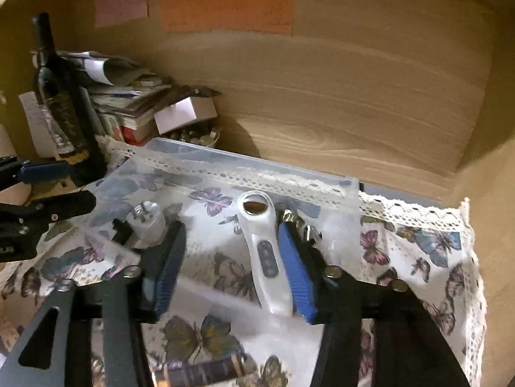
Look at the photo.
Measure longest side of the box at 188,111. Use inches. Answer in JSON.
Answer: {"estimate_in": 3.8}
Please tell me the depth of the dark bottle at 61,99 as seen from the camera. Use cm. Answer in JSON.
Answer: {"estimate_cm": 24.9}
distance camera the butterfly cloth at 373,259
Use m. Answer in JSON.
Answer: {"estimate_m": 0.217}
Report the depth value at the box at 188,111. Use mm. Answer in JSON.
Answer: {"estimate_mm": 315}
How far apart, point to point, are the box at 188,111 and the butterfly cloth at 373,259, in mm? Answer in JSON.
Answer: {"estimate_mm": 307}
